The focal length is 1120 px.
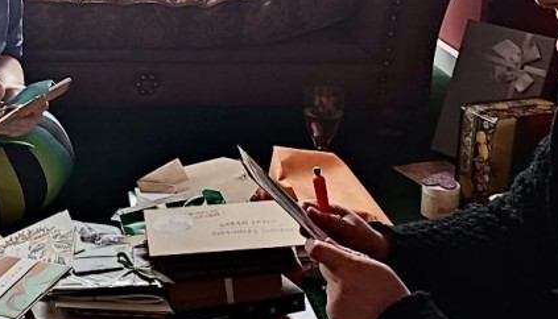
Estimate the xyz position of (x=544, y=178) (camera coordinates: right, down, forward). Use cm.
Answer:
(34, 2, 151)

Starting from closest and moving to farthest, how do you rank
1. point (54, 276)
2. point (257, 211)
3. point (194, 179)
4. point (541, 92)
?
1. point (54, 276)
2. point (257, 211)
3. point (194, 179)
4. point (541, 92)

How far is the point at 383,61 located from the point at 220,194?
931 mm

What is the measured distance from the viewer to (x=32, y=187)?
211cm

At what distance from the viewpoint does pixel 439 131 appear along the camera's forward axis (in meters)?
3.02

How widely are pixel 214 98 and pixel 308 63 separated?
0.85 ft

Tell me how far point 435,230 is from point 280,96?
56.8 inches

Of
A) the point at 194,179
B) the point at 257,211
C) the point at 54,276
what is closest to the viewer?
the point at 54,276

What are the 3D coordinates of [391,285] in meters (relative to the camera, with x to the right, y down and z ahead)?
(0.12, 0.14, 1.25)

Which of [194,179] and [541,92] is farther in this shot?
[541,92]

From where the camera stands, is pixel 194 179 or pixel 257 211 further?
pixel 194 179

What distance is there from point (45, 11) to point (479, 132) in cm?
110

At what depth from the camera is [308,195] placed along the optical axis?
2.49 meters

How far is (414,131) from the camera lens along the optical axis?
3.19 metres

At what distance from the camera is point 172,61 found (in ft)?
9.45

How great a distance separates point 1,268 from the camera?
1.52 meters

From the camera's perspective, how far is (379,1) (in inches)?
112

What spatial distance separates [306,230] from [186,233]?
0.39 meters

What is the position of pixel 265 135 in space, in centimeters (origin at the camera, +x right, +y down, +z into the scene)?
(-4, -7, 307)

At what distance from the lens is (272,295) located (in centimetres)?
181

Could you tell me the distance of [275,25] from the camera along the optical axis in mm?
2858

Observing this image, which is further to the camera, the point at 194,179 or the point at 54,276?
the point at 194,179

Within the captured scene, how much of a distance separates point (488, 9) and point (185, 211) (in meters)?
1.54
